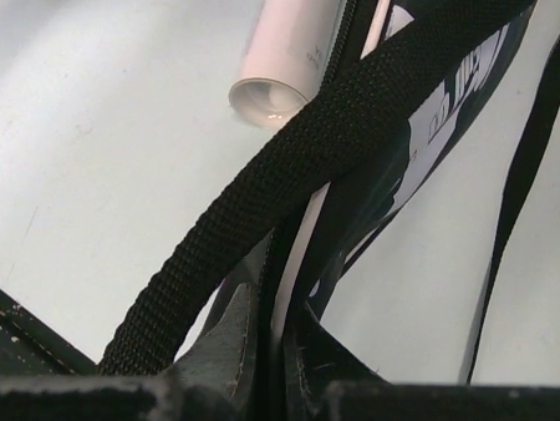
1. How far apart, point to point, are the surface at x=148, y=313 and the surface at x=331, y=99 (cm)? Just the number.
7.4
2. Which is the closer of the two, the surface at x=29, y=35 or the surface at x=148, y=313?
surface at x=148, y=313
3. How much farther from the viewer is the surface at x=484, y=339 than the surface at x=214, y=353 (cm)? Just the number.
22.6
4. Checking: how far is the surface at x=393, y=231 from my camera right now (cm)? Just the number.
36.1
5. Is the camera closer to the surface at x=541, y=30 than to the surface at x=331, y=99? (yes/no)
No
